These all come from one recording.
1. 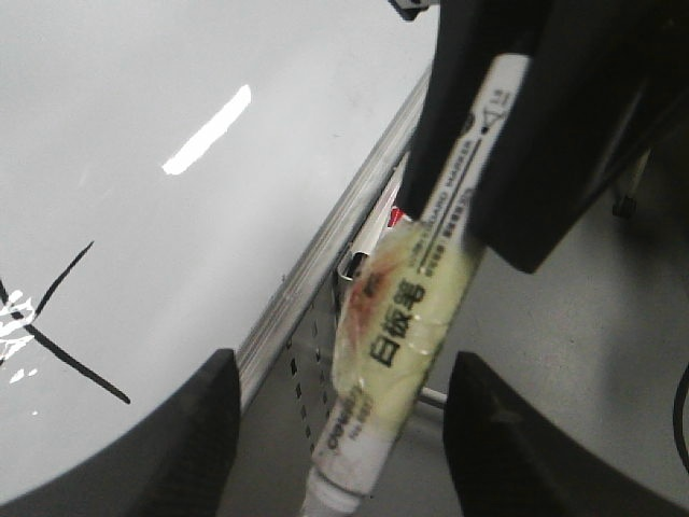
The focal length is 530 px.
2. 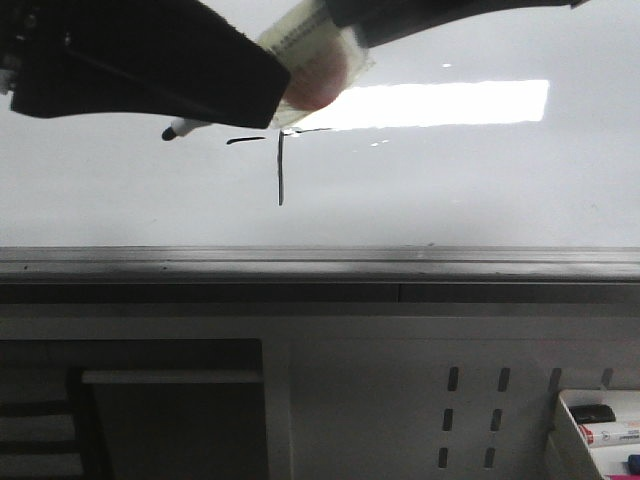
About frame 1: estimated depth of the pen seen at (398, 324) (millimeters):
114
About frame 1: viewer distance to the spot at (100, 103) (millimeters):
227
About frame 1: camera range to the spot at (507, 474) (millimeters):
79
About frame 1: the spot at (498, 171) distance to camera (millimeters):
114
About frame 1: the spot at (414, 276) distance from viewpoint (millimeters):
115
